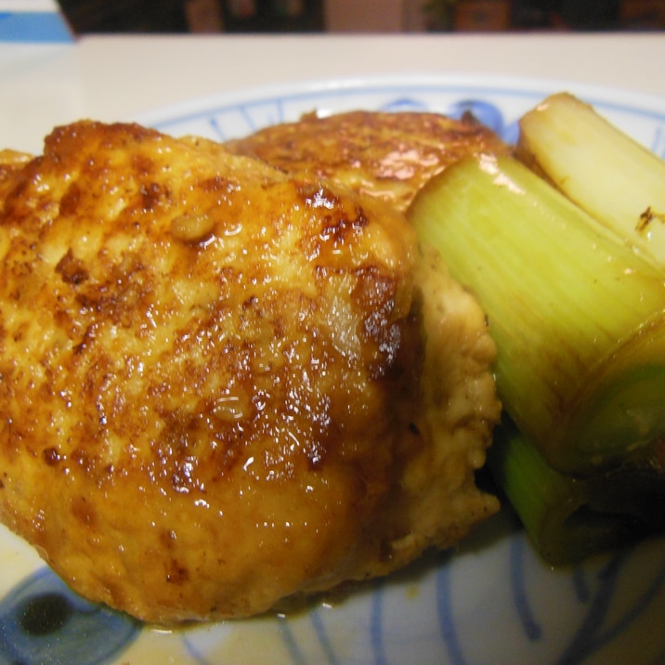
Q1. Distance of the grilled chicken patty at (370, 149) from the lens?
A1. Roughly 20.7cm from the viewpoint.

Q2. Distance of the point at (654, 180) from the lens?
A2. Roughly 17.7cm from the viewpoint.

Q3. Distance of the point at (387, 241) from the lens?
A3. Roughly 15.4cm from the viewpoint.

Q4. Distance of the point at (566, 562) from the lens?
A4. Roughly 16.7cm from the viewpoint.

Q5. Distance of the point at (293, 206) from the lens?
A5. Roughly 15.7cm from the viewpoint.

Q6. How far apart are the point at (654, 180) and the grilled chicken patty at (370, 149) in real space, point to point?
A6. It's about 6.2cm.

